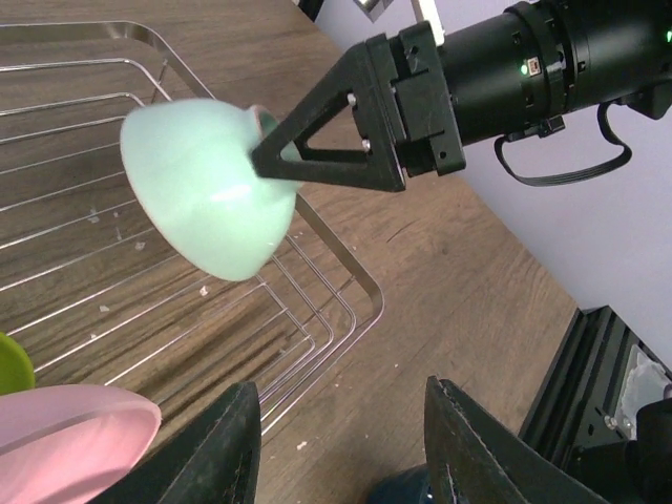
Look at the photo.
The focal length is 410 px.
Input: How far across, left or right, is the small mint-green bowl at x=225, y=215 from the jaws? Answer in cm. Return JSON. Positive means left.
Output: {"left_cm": 6.1}
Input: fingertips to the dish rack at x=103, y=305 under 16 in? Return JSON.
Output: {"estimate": true}
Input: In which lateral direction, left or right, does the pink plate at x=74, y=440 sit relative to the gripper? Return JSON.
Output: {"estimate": "left"}
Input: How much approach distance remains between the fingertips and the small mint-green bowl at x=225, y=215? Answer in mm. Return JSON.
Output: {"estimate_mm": 132}
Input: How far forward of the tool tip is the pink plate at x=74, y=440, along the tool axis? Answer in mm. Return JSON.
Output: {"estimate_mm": 62}
